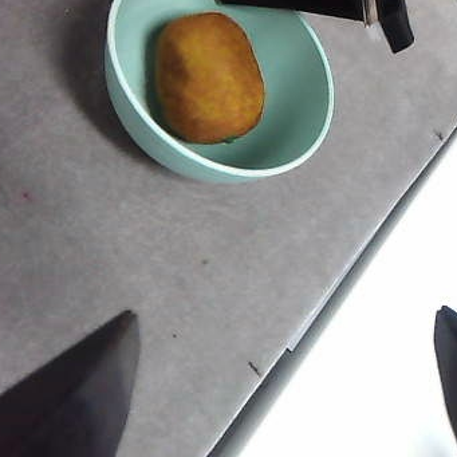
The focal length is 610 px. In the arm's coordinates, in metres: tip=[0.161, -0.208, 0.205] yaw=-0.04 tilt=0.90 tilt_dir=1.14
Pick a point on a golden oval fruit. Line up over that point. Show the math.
Golden oval fruit: pixel (208, 78)
Where the gripper would land: (112, 410)
Offset right in the picture ≈ 0.017 m
Offset up in the picture ≈ 0.150 m
Picture right, in the arm's axes = (cos(yaw), sin(yaw)) = (cos(-0.04), sin(-0.04)) = (0.999, -0.040)
Picture up, in the arm's axes = (-sin(yaw), cos(yaw)) = (0.040, 0.999)
Move = offset right · picture right + offset up · picture up = 0.017 · (0.999, -0.040) + 0.150 · (0.040, 0.999) = (0.023, 0.149) m
Goal = tip + move = (0.161, -0.208) + (0.023, 0.149) = (0.184, -0.059) m
Distance to move = √(0.023² + 0.149²) = 0.151 m
Already lined up (within 0.02 m)? 0.151 ≥ 0.02, so no
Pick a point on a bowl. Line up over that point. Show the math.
Bowl: pixel (134, 113)
Where the gripper would land: (112, 410)
Offset right in the picture ≈ -0.018 m (measured in the arm's xy plane; from this camera angle, the point appears right of the landing spot)
Offset up in the picture ≈ 0.116 m
Picture right, in the arm's axes = (cos(yaw), sin(yaw)) = (cos(-0.04), sin(-0.04)) = (0.999, -0.040)
Picture up, in the arm's axes = (-sin(yaw), cos(yaw)) = (0.040, 0.999)
Move = offset right · picture right + offset up · picture up = -0.018 · (0.999, -0.040) + 0.116 · (0.040, 0.999) = (-0.013, 0.117) m
Goal = tip + move = (0.161, -0.208) + (-0.013, 0.117) = (0.148, -0.091) m
Distance to move = √((-0.013)² + 0.117²) = 0.118 m
Already lined up (within 0.02 m)? 0.118 ≥ 0.02, so no
